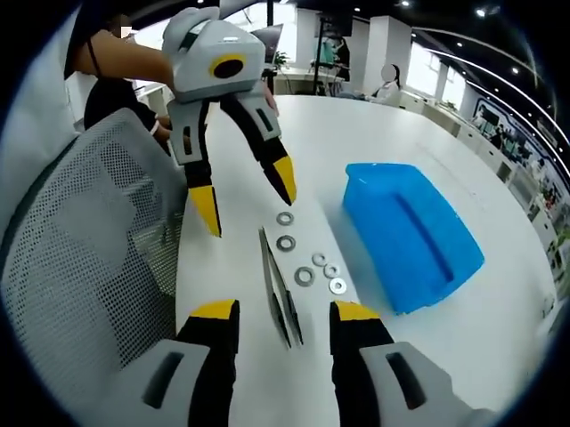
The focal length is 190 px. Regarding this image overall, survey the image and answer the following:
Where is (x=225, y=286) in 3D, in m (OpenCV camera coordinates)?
(-0.054, 0.061, 0.155)

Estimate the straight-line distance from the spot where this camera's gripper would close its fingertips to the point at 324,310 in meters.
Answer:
0.038

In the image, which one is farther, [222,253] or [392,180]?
[392,180]

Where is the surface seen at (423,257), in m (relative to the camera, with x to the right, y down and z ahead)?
(0.162, 0.047, 0.176)

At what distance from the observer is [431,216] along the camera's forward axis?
7.62 inches

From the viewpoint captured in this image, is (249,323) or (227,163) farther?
(227,163)

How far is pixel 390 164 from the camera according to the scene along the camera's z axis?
21.1 cm

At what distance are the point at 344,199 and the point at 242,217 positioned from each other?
124mm

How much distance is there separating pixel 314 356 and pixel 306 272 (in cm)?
7.7

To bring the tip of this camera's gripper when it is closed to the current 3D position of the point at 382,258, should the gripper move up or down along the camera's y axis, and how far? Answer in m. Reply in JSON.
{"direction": "up", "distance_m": 0.023}

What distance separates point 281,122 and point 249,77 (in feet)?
1.064

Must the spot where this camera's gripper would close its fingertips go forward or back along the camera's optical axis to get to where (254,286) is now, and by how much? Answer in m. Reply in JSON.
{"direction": "forward", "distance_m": 0.031}

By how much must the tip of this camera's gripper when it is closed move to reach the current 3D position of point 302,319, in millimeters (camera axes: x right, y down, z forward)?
(9, 22, 12)

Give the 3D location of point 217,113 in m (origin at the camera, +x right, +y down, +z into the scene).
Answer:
(-0.214, -0.326, 0.494)

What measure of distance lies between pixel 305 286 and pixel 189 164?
145 millimetres

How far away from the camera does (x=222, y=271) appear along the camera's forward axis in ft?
0.537

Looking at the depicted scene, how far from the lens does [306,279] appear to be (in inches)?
6.43

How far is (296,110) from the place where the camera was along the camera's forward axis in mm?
506

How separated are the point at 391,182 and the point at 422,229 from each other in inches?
3.06

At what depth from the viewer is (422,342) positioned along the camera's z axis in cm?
11.3

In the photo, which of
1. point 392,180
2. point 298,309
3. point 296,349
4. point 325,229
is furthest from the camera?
point 392,180

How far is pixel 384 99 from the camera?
1.635 metres

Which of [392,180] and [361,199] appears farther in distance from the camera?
[392,180]

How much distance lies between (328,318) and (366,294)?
4.4cm

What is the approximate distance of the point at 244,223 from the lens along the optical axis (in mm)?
204

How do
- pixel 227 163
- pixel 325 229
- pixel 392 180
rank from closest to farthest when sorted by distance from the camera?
pixel 325 229 < pixel 392 180 < pixel 227 163

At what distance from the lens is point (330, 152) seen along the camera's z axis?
32.4cm
